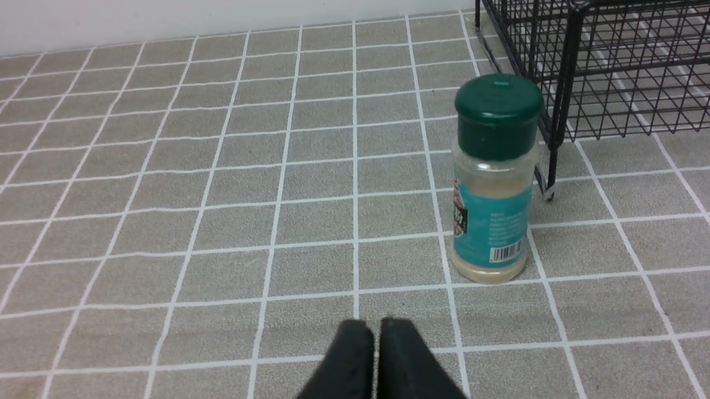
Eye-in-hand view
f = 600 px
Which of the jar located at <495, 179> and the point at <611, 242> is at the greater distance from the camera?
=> The point at <611, 242> is deeper.
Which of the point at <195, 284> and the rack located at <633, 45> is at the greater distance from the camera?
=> The rack located at <633, 45> is deeper.
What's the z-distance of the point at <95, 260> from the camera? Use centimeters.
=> The point at <95, 260> sits about 34.8cm away.
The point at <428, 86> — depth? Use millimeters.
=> 469mm.
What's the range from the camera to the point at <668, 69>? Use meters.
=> The depth is 0.454m.
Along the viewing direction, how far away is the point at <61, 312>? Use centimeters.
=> I'd say 31.9cm.
